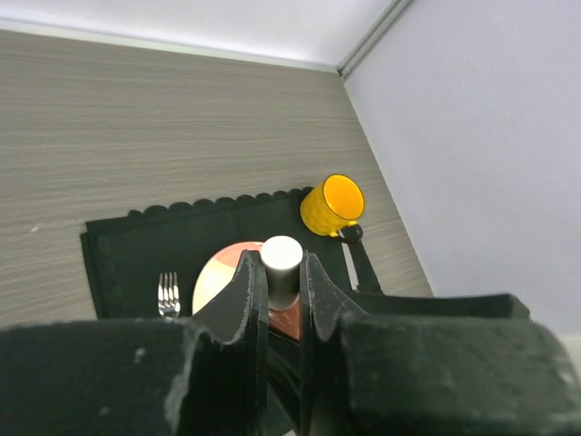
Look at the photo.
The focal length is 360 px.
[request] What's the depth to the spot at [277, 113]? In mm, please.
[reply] 744 mm
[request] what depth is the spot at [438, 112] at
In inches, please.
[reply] 29.2 in
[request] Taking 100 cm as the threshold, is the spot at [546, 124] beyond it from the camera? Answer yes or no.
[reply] no
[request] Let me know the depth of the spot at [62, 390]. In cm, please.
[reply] 3.0 cm
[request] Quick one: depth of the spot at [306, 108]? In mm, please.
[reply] 796 mm
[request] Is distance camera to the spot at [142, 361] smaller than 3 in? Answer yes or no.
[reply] yes
